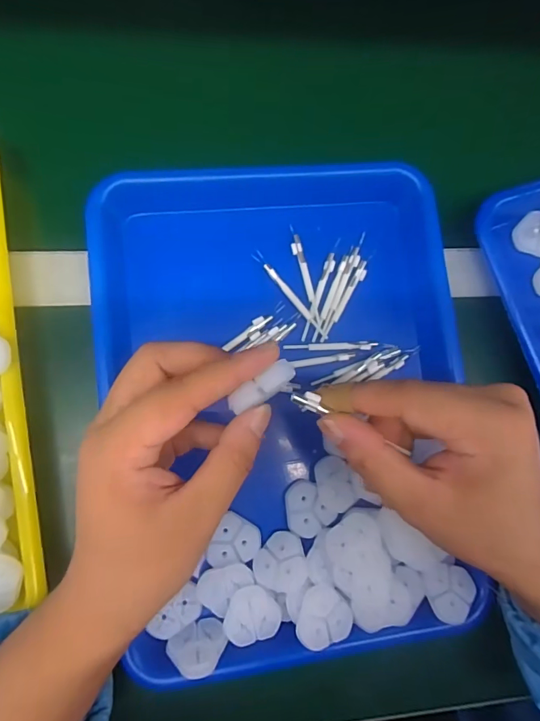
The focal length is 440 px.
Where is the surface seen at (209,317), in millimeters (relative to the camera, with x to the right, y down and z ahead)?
(-46, -33, 336)

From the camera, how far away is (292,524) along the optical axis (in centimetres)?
30.2

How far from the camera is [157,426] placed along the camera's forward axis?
192mm

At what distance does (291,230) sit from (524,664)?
1.067 ft

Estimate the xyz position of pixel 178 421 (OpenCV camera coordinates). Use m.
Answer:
(-0.040, 0.027, 0.194)

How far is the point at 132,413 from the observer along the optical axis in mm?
195

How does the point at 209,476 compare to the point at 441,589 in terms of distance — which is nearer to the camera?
the point at 209,476

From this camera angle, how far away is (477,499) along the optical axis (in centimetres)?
20.2

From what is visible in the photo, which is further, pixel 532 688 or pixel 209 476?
pixel 532 688

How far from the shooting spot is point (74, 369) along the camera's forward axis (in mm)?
320

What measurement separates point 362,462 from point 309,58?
1.296 feet

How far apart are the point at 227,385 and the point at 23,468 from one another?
161 mm

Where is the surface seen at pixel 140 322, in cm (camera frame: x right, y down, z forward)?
(-9.3, -2.7, 31.6)

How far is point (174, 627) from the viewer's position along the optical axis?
0.280 m

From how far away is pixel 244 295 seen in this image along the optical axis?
340 millimetres

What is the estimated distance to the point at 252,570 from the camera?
29.2cm

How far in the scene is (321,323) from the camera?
1.065 ft

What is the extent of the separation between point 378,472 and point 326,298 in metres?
0.157

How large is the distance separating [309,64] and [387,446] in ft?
1.264

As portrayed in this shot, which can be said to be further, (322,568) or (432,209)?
(432,209)

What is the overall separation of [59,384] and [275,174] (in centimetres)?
21.9
